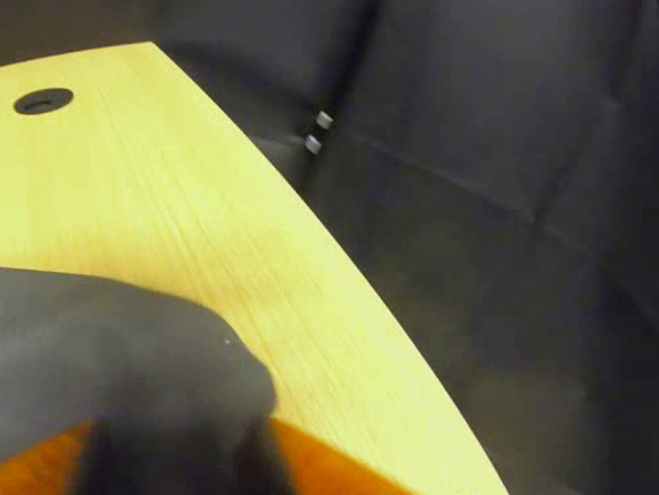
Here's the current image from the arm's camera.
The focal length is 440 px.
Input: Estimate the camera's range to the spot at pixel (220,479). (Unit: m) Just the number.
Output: 0.122
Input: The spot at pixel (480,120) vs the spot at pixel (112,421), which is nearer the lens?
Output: spot at pixel (112,421)
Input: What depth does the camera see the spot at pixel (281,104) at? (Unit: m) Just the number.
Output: 0.581
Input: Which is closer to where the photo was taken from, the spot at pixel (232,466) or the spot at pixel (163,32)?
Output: spot at pixel (232,466)
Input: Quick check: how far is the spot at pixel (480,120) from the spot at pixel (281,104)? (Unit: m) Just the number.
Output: 0.285
